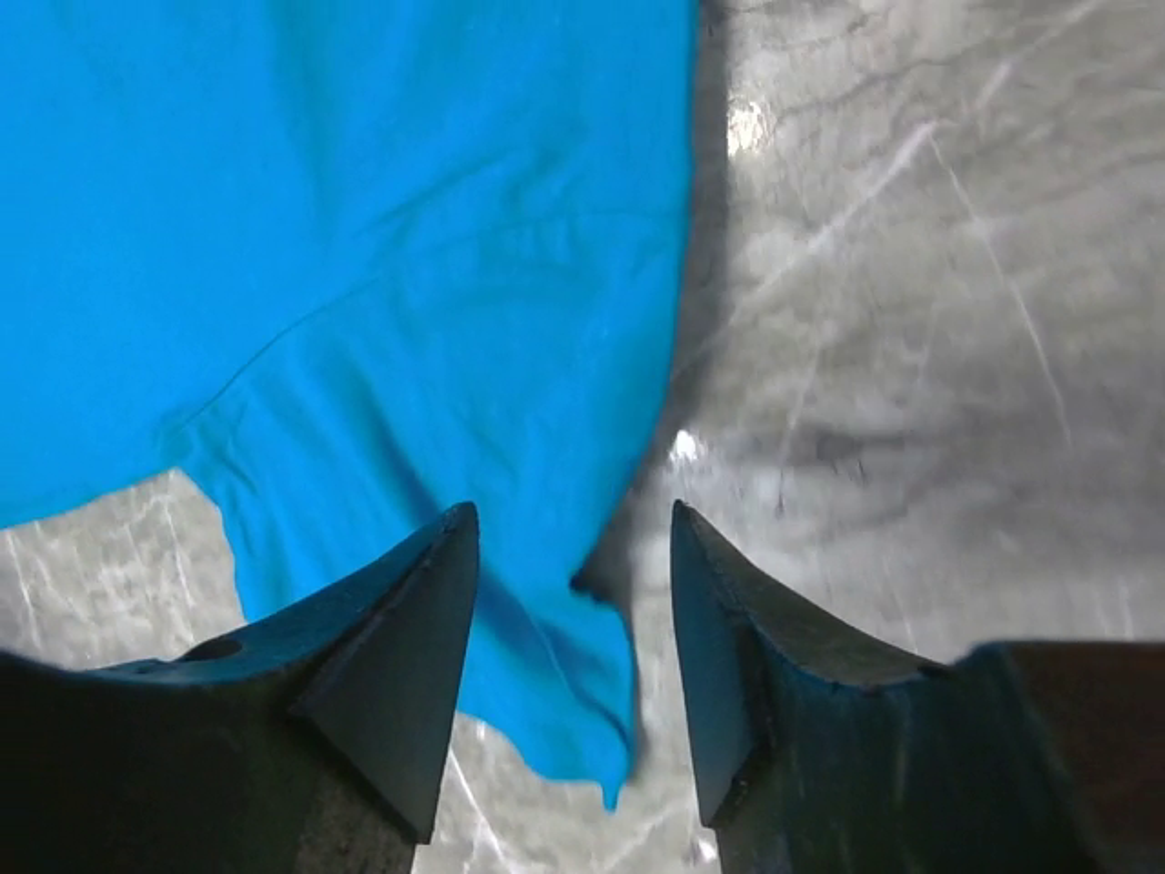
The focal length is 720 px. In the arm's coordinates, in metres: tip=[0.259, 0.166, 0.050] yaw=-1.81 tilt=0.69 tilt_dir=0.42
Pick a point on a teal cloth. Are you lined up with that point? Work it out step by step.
Teal cloth: at (341, 255)
Spot straight below the gripper: (647, 458)
Gap right in the picture ≈ -0.095 m
Gap up in the picture ≈ 0.046 m
Picture right, in the arm's axes = (cos(yaw), sin(yaw)) = (cos(-1.81), sin(-1.81)) = (-0.237, -0.972)
Picture up, in the arm's axes = (-sin(yaw), cos(yaw)) = (0.972, -0.237)
Move = gap right * picture right + gap up * picture up = -0.095 * (-0.237, -0.972) + 0.046 * (0.972, -0.237) = (0.067, 0.081) m
New position = tip + move = (0.259, 0.166) + (0.067, 0.081) = (0.326, 0.247) m
Length of the move = sqrt(0.067^2 + 0.081^2) = 0.105 m
Lined up (within 0.02 m)? 0.105 >= 0.02, so no
